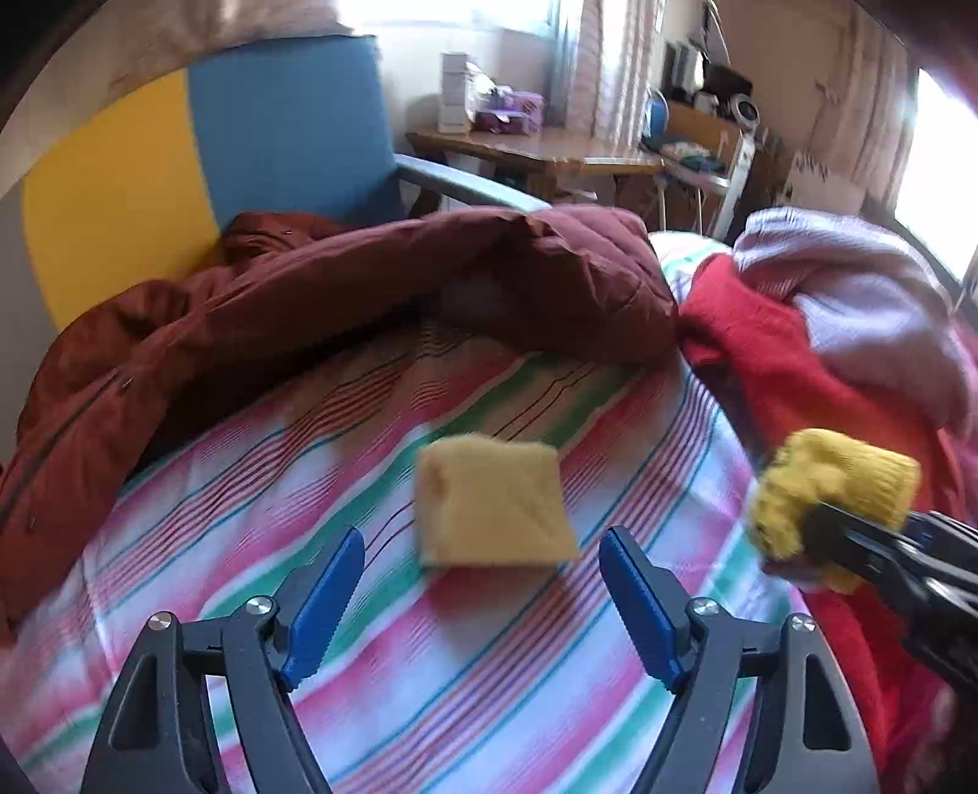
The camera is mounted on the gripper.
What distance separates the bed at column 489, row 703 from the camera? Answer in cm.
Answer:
Around 13.1 centimeters.
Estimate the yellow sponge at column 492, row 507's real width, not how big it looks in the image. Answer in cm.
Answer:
Around 6.6 centimeters across.
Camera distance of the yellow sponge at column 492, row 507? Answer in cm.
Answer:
The depth is 15.0 centimeters.
